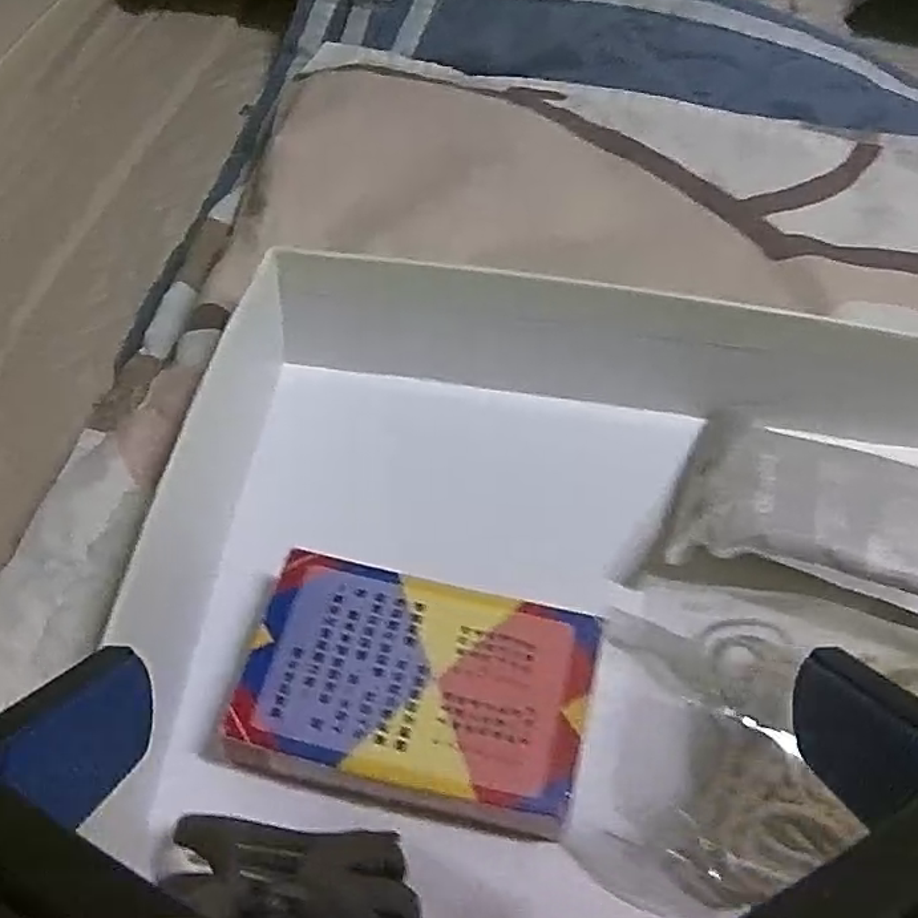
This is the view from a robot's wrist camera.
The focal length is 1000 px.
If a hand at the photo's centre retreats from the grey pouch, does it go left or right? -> left
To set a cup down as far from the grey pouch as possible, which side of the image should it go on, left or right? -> left
